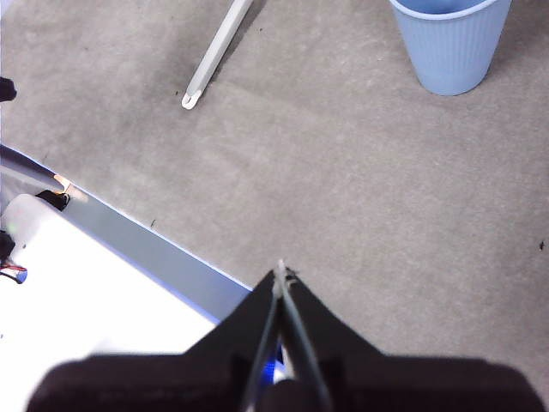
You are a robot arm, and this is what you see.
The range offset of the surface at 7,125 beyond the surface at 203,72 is 5 inches.
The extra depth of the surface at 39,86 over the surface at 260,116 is 6 inches.
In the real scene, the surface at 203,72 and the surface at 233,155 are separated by 4 inches, point to point.
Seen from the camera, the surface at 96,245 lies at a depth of 17 inches.
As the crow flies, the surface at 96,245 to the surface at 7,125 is 11 inches.
